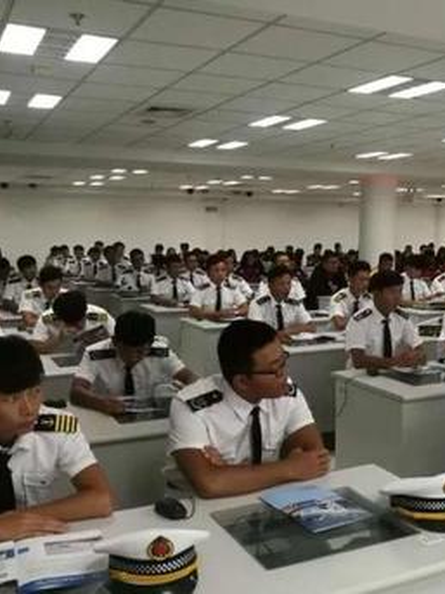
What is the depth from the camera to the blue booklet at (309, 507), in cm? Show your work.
Opposite edges: (260, 496), (372, 516)
Physical size across the view ≈ 34.8 cm
Size in pixels = √((372 − 260)² + (516 − 496)²) = 114 px
Focal length ≈ 640 px
Distance = focal length × physical size / size in pixels = 640 × 34.8 / 114 = 195.4 cm
